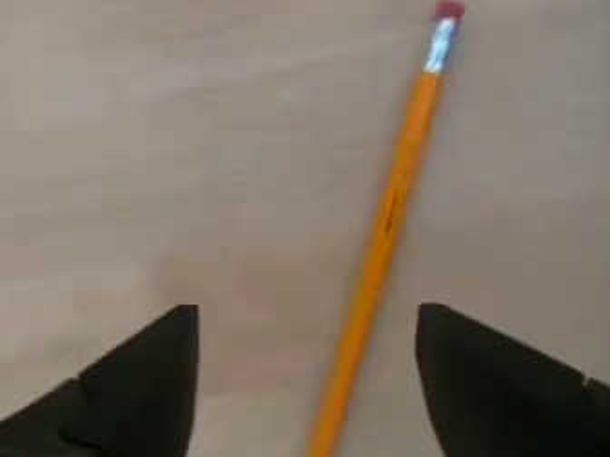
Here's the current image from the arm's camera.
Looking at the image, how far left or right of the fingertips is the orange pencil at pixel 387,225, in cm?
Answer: 3 centimetres right
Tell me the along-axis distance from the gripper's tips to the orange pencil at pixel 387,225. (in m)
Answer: ~0.07 metres
